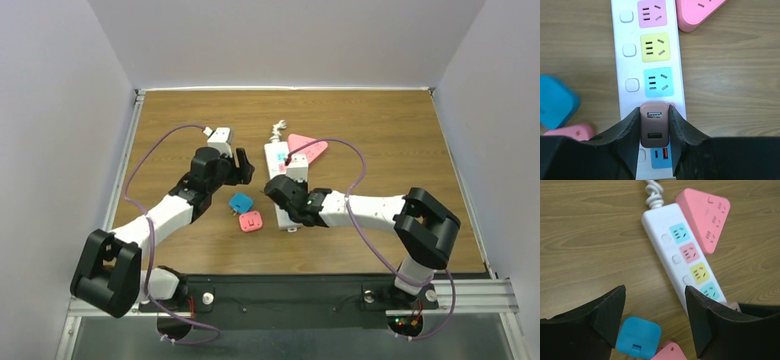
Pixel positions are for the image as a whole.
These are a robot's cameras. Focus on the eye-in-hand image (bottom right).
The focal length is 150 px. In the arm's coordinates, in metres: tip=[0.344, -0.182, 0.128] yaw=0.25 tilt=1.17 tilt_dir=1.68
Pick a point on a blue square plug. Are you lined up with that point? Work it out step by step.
Blue square plug: at (638, 337)
Spot straight below the gripper: (636, 297)
Gap right in the image ~ 0.001 m
Gap up in the image ~ -0.063 m
Image right, in the arm's axes = (cos(yaw), sin(yaw)) = (cos(0.25), sin(0.25)) = (0.969, 0.247)
Image up, in the arm's axes = (-sin(yaw), cos(yaw)) = (-0.247, 0.969)
Move = gap right * image right + gap up * image up = 0.001 * (0.969, 0.247) + (-0.063) * (-0.247, 0.969) = (0.017, -0.061) m
New position = tip + move = (0.344, -0.182) + (0.017, -0.061) = (0.361, -0.243) m
Length of the move = sqrt(0.017**2 + (-0.061)**2) = 0.063 m
Lined up (within 0.02 m)? 0.063 >= 0.02, so no
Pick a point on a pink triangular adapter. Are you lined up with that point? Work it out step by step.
Pink triangular adapter: at (705, 215)
Spot straight below the gripper: (636, 297)
Gap right in the image ~ 0.125 m
Gap up in the image ~ 0.163 m
Image right, in the arm's axes = (cos(yaw), sin(yaw)) = (cos(0.25), sin(0.25)) = (0.969, 0.247)
Image up, in the arm's axes = (-sin(yaw), cos(yaw)) = (-0.247, 0.969)
Move = gap right * image right + gap up * image up = 0.125 * (0.969, 0.247) + 0.163 * (-0.247, 0.969) = (0.081, 0.189) m
New position = tip + move = (0.344, -0.182) + (0.081, 0.189) = (0.425, 0.007) m
Length of the move = sqrt(0.081**2 + 0.189**2) = 0.206 m
Lined up (within 0.02 m)? 0.206 >= 0.02, so no
